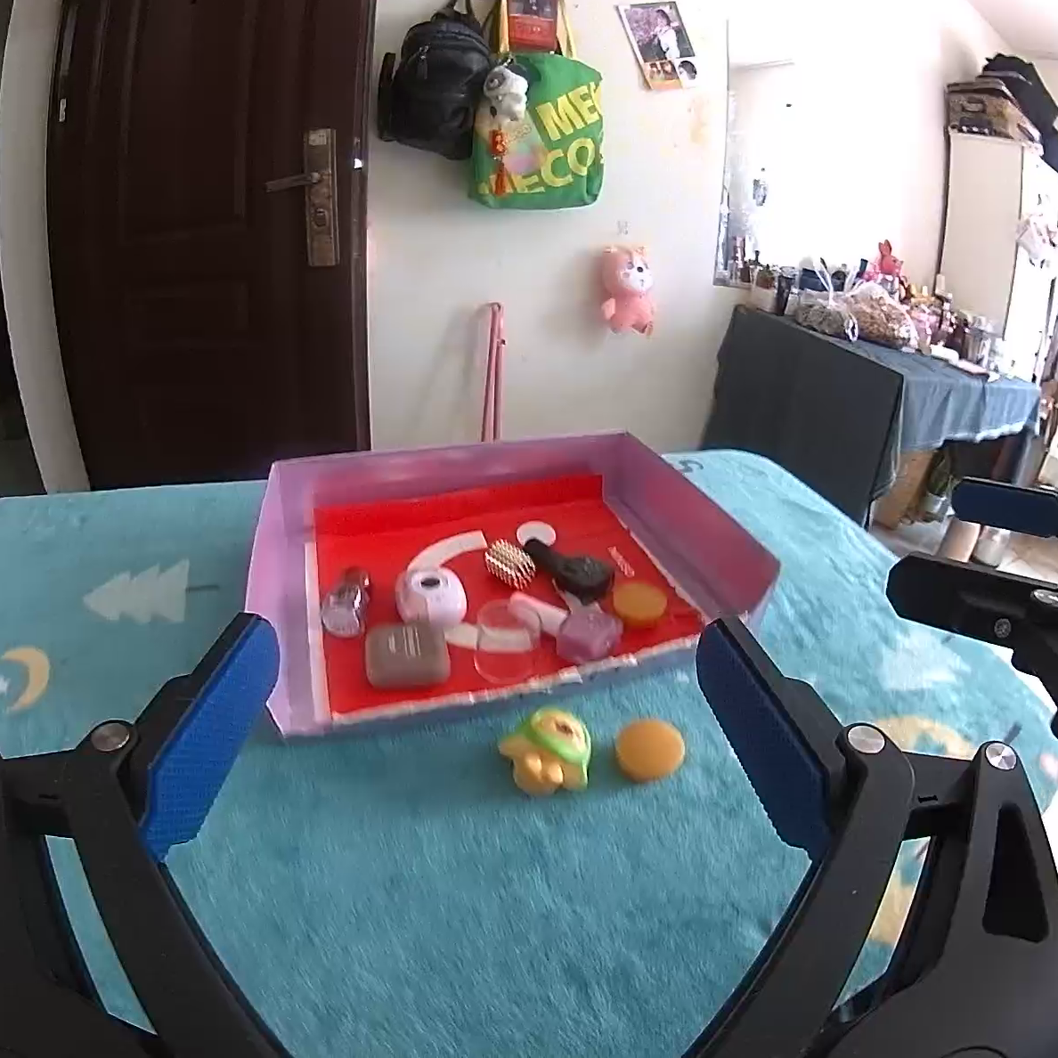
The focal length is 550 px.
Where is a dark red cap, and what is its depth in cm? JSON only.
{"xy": [346, 600], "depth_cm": 32.5}
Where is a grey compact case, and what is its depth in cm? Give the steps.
Location: (406, 654)
Edge pixels: (363, 661), (448, 650)
Span in pixels = √((448 − 363)² + (661 − 650)²) = 86 px
Real span ≈ 4.8 cm
Distance from the camera = focal length × real span / span in pixels = 550 × 4.8 / 86 = 30.7 cm
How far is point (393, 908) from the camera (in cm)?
17.5
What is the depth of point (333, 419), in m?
1.068
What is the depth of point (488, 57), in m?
0.897
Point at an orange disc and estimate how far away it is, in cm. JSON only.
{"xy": [638, 600], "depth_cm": 34.3}
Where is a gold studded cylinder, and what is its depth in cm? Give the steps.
Location: (510, 562)
Edge pixels: (486, 550), (532, 578)
Span in pixels = √((532 − 486)² + (578 − 550)²) = 54 px
Real span ≈ 3.9 cm
Distance from the camera = focal length × real span / span in pixels = 550 × 3.9 / 54 = 39.7 cm
